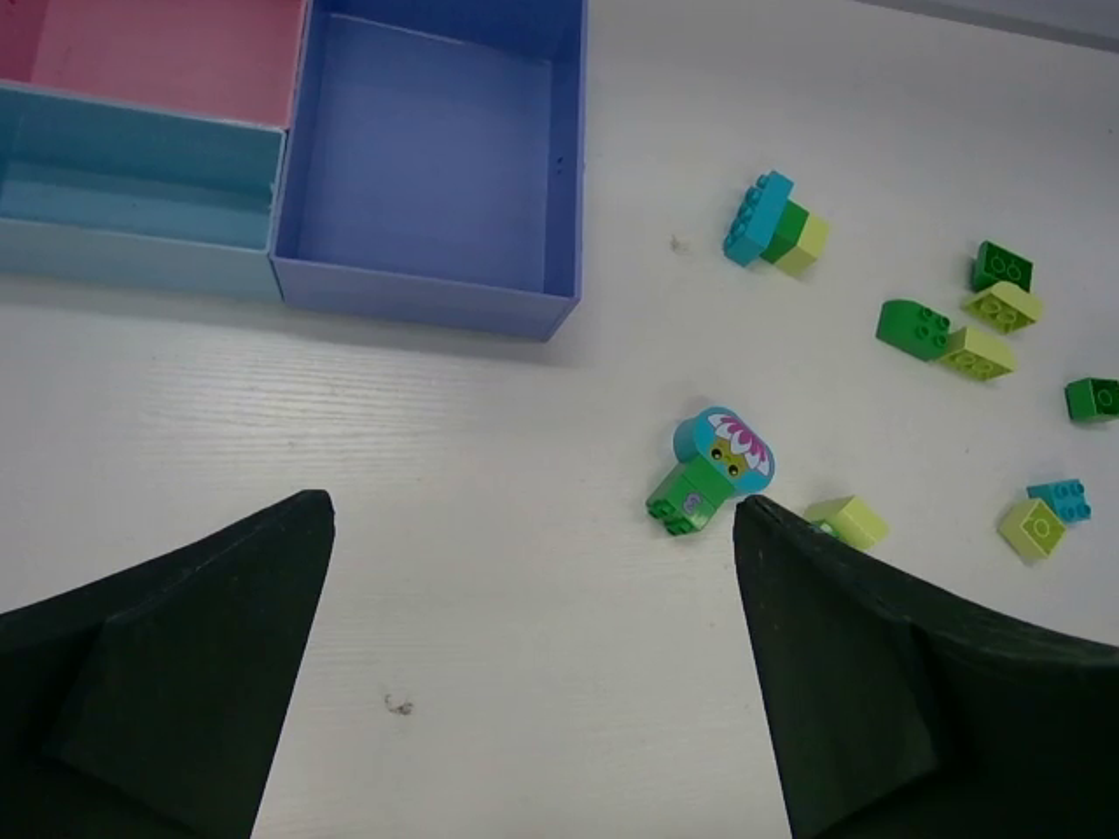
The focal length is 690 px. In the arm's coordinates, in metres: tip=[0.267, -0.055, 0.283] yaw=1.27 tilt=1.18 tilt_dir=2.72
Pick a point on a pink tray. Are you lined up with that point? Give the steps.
Pink tray: at (193, 56)
Where the gripper would land if lowered straight down: (422, 580)
Error right in the image ≈ -0.166 m
Error up in the image ≈ 0.325 m
Image right, in the arm's axes = (cos(yaw), sin(yaw)) = (cos(1.27), sin(1.27)) = (0.296, 0.955)
Image up, in the arm's axes = (-sin(yaw), cos(yaw)) = (-0.955, 0.296)
Move = error right × image right + error up × image up = -0.166 × (0.296, 0.955) + 0.325 × (-0.955, 0.296) = (-0.360, -0.062) m
Goal = tip + move = (0.267, -0.055) + (-0.360, -0.062) = (-0.093, -0.117) m
Length of the move = √((-0.360)² + (-0.062)²) = 0.365 m
Lined up (within 0.02 m)? 0.365 ≥ 0.02, so no
